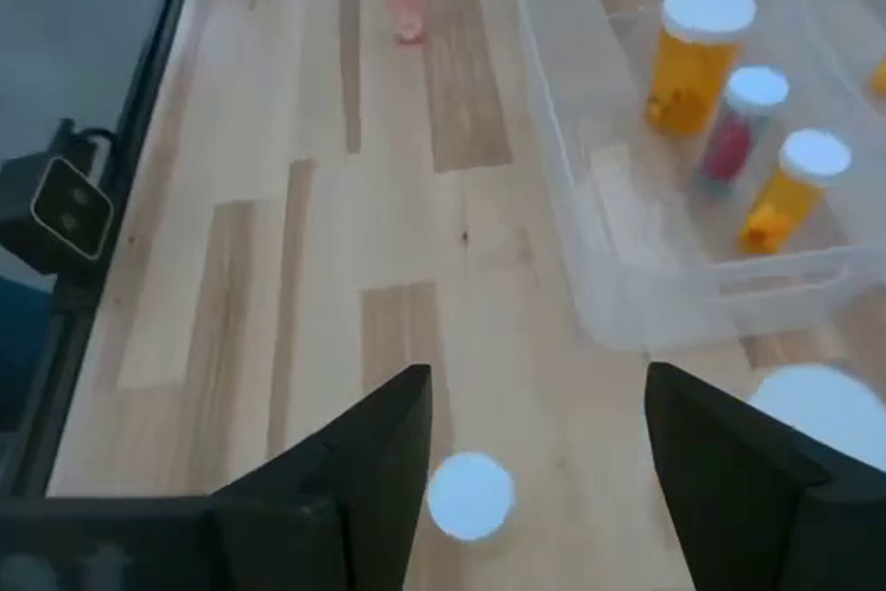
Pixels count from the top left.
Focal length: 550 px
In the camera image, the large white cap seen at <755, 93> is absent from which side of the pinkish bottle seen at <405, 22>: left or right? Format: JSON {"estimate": "left"}
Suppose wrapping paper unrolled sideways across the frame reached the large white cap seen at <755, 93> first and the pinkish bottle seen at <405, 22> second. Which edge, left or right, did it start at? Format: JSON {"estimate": "right"}
